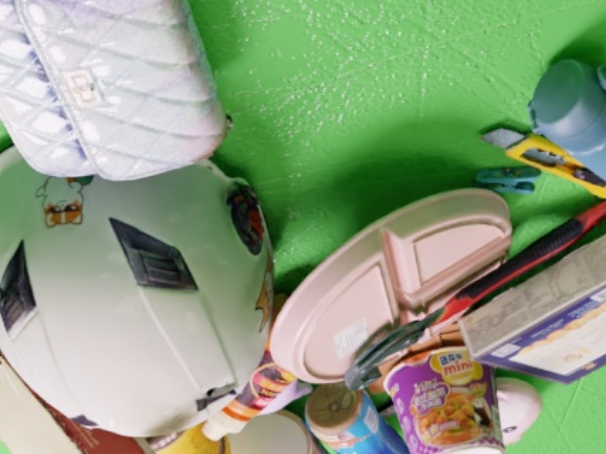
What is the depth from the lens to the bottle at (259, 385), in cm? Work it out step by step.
Edges: (272, 357), (209, 439)
Real size parallel to the image plane ≈ 9.0 cm
Size in pixels = √((272 − 209)² + (439 − 357)²) = 103 px
Focal length ≈ 1300 px
Depth = focal length × real size ÷ size in pixels = 1300 × 9.0 ÷ 103 = 113.6 cm
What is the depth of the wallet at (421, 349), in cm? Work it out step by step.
Edges: (368, 385), (462, 331)
Real size parallel to the image plane ≈ 10.2 cm
Size in pixels = √((462 − 368)² + (385 − 331)²) = 108 px
Depth = focal length × real size ÷ size in pixels = 1300 × 10.2 ÷ 108 = 122.8 cm
